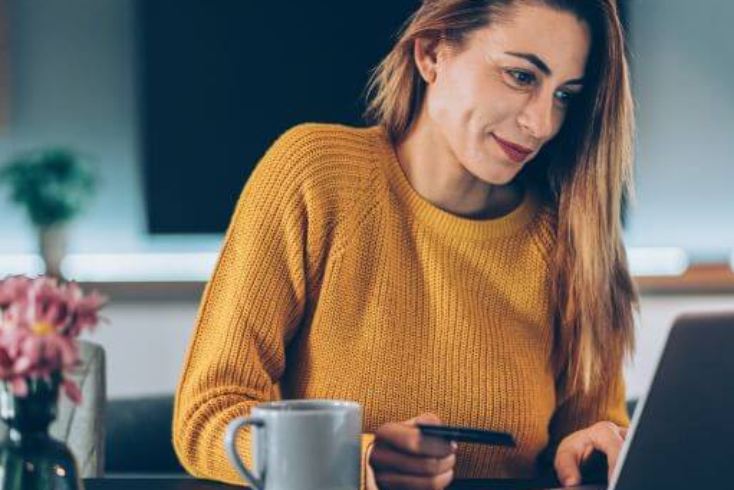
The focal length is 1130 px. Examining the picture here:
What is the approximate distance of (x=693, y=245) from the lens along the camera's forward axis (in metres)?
3.41

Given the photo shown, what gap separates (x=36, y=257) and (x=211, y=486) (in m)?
2.57

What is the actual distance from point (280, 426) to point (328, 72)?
2549 mm

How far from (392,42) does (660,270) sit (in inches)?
41.2

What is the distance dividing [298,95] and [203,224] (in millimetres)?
478

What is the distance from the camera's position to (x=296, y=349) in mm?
1333

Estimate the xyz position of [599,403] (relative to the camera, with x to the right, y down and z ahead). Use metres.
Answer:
(0.29, 0.20, 1.42)

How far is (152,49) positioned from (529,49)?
7.24 feet

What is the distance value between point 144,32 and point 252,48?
0.33m

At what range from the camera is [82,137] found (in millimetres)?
3524

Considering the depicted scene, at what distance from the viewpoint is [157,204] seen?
337 centimetres

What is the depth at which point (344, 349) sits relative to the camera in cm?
130

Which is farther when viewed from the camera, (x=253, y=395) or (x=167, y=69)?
(x=167, y=69)

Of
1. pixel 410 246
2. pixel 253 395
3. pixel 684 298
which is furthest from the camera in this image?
pixel 684 298

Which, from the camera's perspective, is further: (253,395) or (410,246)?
(410,246)

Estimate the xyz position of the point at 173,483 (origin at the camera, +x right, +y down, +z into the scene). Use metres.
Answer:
(-0.19, 0.23, 1.10)

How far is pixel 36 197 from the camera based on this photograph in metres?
3.24

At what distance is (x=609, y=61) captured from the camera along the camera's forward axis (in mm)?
1382

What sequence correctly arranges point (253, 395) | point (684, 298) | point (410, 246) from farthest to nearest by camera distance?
1. point (684, 298)
2. point (410, 246)
3. point (253, 395)

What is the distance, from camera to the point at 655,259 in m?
3.39

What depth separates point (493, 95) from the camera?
1.37 metres

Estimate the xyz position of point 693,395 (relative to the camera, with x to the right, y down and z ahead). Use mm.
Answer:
(236, 109, 817)

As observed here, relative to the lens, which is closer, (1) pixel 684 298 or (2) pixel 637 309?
(2) pixel 637 309
